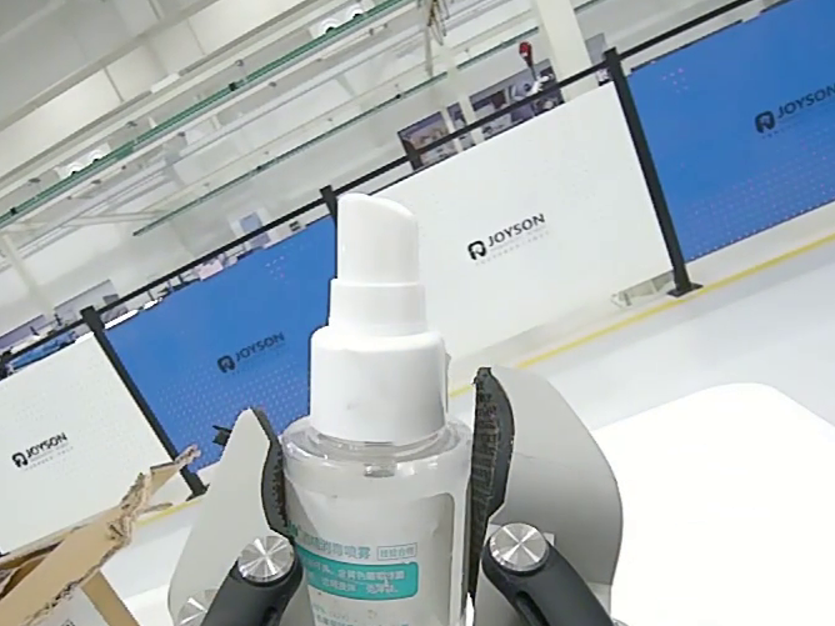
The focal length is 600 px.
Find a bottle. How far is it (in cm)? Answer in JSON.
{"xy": [374, 467], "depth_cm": 10.3}
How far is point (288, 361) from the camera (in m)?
3.13
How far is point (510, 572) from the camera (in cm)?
8.6
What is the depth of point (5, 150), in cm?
493.8
